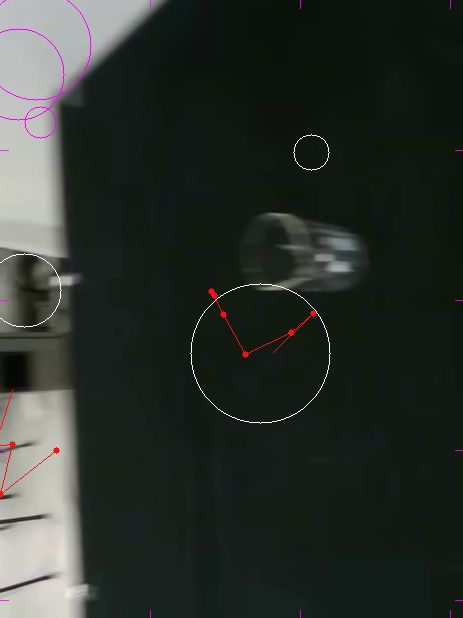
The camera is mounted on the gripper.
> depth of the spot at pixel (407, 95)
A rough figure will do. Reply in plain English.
From the look of it, the spot at pixel (407, 95) is 54 cm from the camera.
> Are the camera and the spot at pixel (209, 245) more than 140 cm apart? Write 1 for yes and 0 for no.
0
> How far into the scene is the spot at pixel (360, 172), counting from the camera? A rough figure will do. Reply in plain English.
The distance between the lens and the spot at pixel (360, 172) is 57 cm.
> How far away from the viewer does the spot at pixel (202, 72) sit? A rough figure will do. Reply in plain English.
The photo places the spot at pixel (202, 72) at a depth of 75 cm.
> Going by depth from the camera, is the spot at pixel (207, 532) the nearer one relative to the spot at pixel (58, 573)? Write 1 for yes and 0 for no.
1
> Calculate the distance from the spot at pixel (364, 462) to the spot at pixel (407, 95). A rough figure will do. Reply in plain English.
Taking depth into account, the spot at pixel (364, 462) and the spot at pixel (407, 95) are 34 cm apart.
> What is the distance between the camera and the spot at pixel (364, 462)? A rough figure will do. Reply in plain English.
In this image, the depth of the spot at pixel (364, 462) is roughly 55 cm.
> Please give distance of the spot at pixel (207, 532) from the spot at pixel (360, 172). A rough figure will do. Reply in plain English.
A string stretched from the spot at pixel (207, 532) to the spot at pixel (360, 172) would measure 45 cm.
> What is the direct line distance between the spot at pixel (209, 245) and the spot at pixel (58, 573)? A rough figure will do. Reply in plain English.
Straight-line distance, the spot at pixel (209, 245) to the spot at pixel (58, 573): 229 cm.
